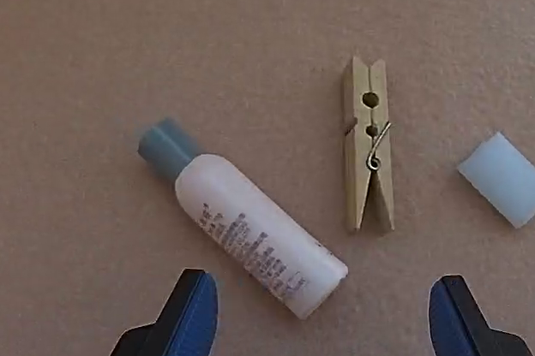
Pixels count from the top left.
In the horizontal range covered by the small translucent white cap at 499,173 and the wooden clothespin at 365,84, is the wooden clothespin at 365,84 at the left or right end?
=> left
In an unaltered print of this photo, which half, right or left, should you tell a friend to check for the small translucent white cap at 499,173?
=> right
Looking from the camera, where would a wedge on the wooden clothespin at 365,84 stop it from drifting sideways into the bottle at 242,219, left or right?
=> left
